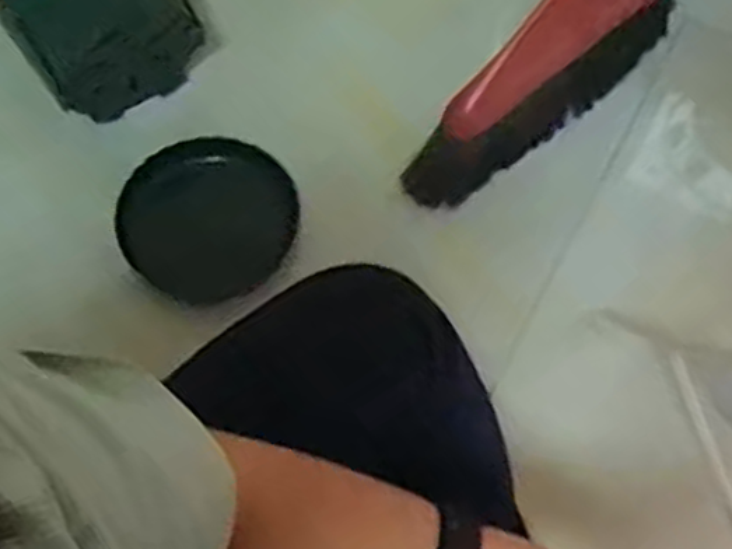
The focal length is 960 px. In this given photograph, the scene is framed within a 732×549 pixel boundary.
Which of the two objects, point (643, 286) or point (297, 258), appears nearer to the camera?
point (297, 258)

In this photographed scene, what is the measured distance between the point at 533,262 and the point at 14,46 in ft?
2.003

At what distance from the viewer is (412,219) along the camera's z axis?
888 mm

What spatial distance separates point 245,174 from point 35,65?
13.12 inches

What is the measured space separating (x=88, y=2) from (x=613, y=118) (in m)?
0.536

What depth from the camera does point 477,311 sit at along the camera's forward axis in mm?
849

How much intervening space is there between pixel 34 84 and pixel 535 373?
66.1 cm

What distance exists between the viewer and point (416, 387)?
621mm

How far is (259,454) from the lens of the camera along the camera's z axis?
1.525ft

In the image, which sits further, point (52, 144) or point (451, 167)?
point (52, 144)

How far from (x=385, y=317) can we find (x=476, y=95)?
252mm

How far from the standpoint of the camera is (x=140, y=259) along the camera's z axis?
0.895m

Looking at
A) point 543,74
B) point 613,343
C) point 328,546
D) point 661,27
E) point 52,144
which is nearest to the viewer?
point 328,546

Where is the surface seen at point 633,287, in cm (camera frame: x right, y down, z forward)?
(26.6, 1.3, 96.6)

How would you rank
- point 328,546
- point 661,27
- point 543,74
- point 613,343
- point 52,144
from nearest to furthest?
point 328,546
point 613,343
point 543,74
point 661,27
point 52,144

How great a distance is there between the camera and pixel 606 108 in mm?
937

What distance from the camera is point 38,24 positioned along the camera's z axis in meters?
0.997

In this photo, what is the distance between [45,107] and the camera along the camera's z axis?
3.627ft

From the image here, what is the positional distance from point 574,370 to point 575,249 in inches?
5.26

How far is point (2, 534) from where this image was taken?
24.5 centimetres

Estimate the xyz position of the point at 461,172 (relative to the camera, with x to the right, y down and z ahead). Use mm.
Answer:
(88, -94, 891)

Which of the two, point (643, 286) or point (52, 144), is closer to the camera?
point (643, 286)

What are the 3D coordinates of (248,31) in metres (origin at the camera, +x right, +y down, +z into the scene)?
(-0.161, -0.332, 1.302)
